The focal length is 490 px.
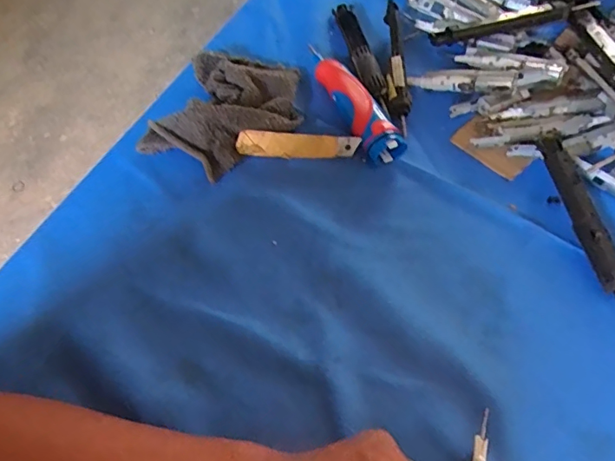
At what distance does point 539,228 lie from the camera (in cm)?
40.2

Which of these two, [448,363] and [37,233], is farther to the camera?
[37,233]

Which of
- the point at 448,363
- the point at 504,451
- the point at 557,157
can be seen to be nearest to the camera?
the point at 504,451

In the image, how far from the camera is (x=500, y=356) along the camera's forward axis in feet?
1.165

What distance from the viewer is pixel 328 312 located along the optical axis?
0.376 meters

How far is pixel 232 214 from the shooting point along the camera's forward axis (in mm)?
417

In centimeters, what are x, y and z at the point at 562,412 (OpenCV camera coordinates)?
(17.3, 12.3, 33.4)

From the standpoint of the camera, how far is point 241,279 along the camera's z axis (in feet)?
1.283

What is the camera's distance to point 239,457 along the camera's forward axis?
0.289 meters

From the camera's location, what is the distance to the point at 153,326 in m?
0.374

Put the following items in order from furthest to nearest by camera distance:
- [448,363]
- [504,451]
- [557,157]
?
[557,157]
[448,363]
[504,451]

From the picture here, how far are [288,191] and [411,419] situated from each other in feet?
0.675

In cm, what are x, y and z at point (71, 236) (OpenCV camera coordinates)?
(-20.6, 0.5, 42.1)

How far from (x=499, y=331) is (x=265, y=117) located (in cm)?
26.7

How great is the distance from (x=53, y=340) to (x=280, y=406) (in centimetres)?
18.4

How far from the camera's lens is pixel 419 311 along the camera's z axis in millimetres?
376

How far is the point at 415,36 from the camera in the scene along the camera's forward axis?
1.682 ft

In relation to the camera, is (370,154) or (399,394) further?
(370,154)

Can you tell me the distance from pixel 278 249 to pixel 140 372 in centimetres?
14.1

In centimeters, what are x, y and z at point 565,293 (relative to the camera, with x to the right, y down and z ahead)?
(19.7, 4.8, 37.5)

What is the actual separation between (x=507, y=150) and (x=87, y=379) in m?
0.388

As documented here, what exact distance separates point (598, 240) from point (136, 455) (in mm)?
354
